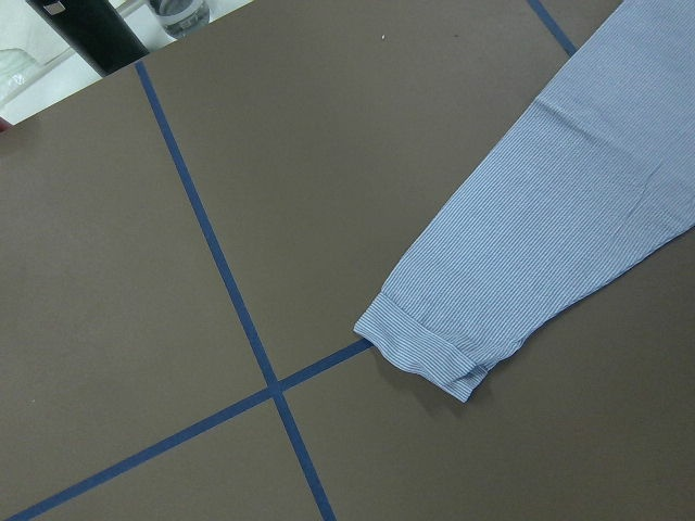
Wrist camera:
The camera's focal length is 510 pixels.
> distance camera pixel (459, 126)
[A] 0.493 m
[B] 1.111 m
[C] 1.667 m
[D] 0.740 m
[A] 0.493 m
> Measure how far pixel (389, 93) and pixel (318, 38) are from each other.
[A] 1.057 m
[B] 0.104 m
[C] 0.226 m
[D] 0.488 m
[B] 0.104 m
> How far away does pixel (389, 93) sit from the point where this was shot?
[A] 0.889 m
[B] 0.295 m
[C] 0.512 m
[C] 0.512 m
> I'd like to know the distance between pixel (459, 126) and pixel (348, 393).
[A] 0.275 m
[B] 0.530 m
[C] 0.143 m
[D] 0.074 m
[A] 0.275 m
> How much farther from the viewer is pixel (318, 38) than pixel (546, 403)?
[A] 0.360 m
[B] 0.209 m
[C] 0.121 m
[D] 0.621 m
[C] 0.121 m
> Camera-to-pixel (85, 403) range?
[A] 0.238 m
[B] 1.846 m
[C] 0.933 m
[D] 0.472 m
[D] 0.472 m
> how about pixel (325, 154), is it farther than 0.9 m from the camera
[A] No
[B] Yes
[A] No
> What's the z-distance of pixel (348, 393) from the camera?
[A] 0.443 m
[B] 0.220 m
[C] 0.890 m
[A] 0.443 m
